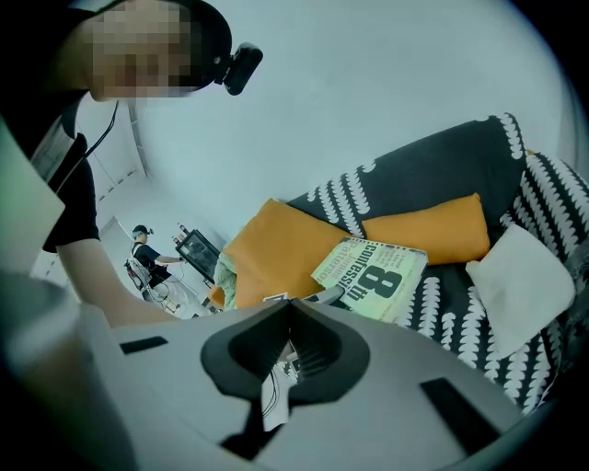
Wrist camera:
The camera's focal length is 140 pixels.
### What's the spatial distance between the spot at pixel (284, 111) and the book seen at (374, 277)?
Around 60.4 centimeters

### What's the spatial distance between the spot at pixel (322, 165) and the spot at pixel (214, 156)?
Around 72.8 centimeters

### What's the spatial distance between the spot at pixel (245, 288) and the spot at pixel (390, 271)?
Around 61.7 centimeters

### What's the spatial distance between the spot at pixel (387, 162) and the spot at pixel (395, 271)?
Around 32.6 centimeters

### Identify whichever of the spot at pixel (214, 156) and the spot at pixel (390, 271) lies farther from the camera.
The spot at pixel (214, 156)

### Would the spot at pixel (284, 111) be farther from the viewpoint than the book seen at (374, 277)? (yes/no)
Yes

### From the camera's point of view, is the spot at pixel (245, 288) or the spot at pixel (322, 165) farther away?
The spot at pixel (245, 288)

